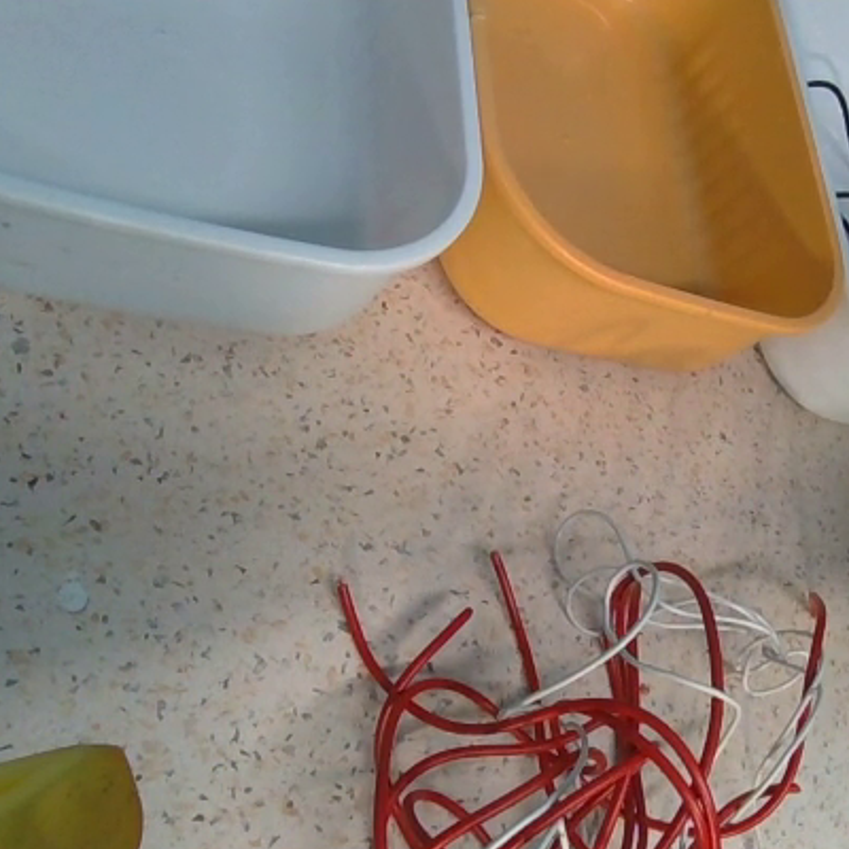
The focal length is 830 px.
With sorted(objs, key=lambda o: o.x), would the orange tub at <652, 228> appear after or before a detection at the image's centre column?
after
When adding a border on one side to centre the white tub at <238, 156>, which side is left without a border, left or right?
right
